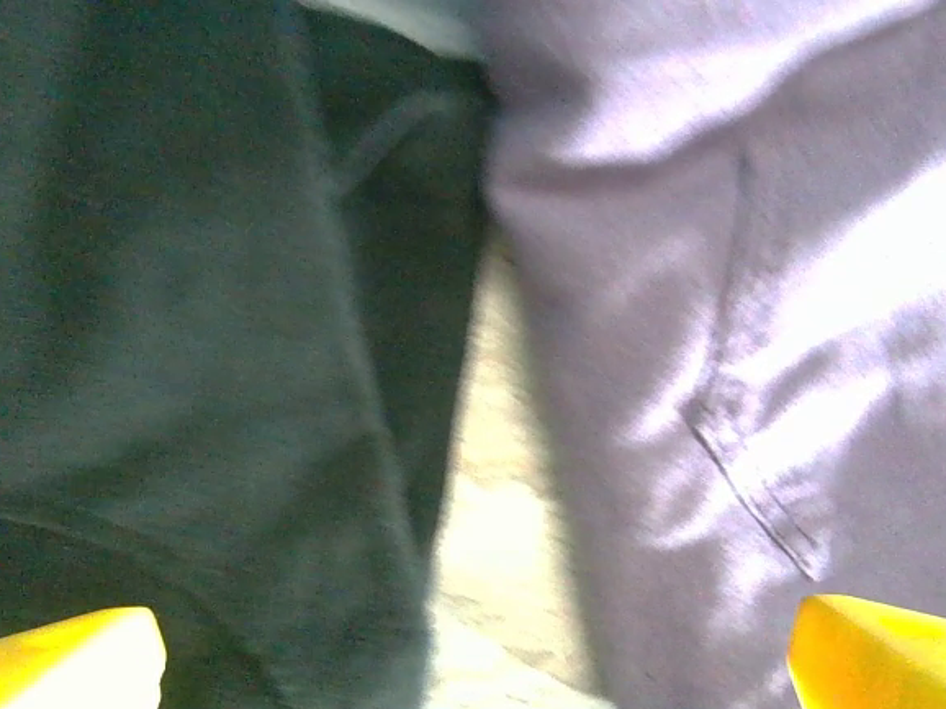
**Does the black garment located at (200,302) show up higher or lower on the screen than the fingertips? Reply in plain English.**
The black garment located at (200,302) is higher in the image.

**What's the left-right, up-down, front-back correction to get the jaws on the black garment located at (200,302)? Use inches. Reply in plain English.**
Reaching the black garment located at (200,302) means the fingers travel 2.3 inches left, 1.2 inches up and 2.6 inches forward.

